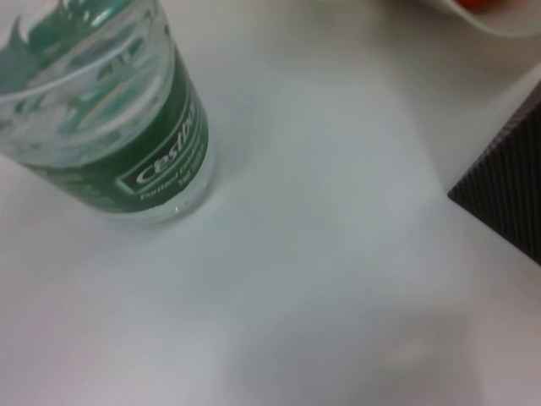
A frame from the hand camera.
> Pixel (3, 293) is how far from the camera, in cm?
I'd estimate 20.6 cm.
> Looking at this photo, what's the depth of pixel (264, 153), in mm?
That's 218 mm.
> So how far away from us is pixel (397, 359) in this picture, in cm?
19.4 cm, roughly.
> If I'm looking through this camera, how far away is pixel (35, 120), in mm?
Its depth is about 113 mm.
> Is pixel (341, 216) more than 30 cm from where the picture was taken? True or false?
False.
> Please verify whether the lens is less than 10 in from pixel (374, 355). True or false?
True.
